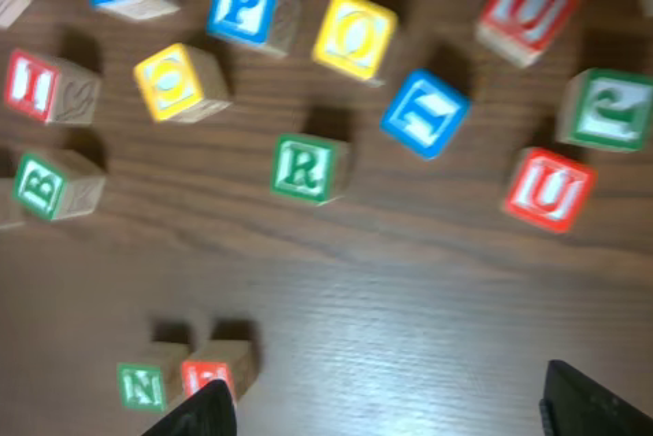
If the robot picked up the green-lettered cube at x=311, y=170, which horizontal direction would it need to carry it to reach the light-wood cube at x=60, y=180?
1. left
2. right
Answer: 1
In the image, should the light-wood cube at x=60, y=180 move up or down to reach the yellowish cube at x=359, y=26?
1. down
2. up
Answer: 2
Which way across the photo must the yellowish cube at x=359, y=26 be dragged so that it reaches the light-wood cube at x=60, y=180? Choose right or left.
1. left
2. right
Answer: 1
